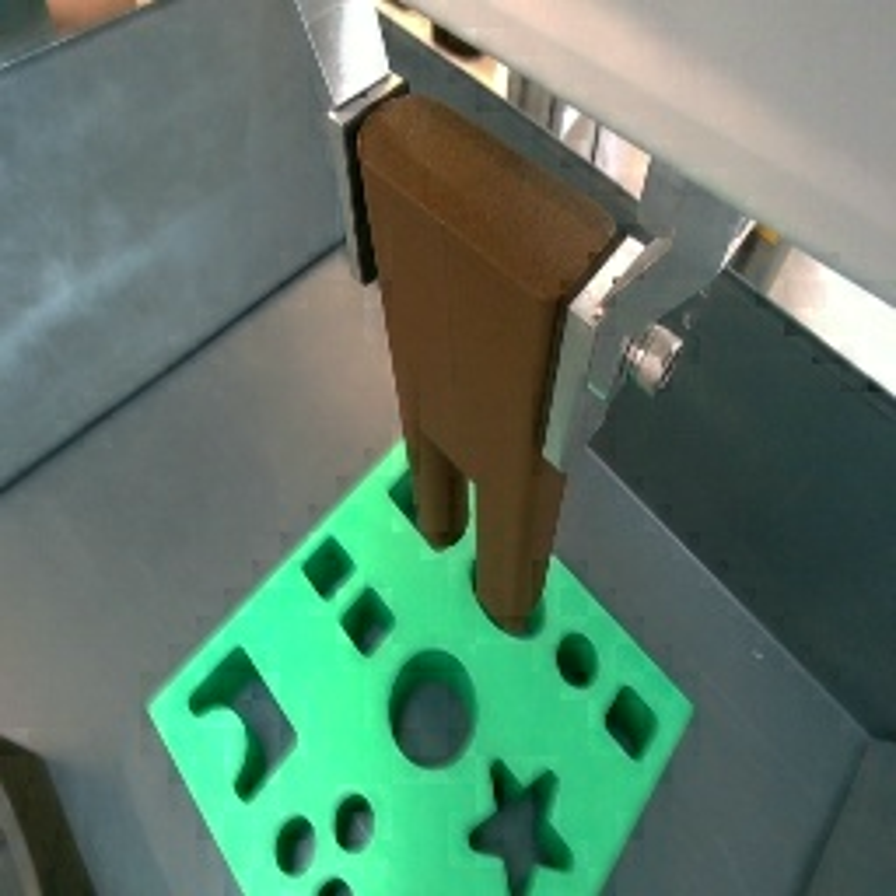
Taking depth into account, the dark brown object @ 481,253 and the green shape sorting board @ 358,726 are 0.263 meters apart.
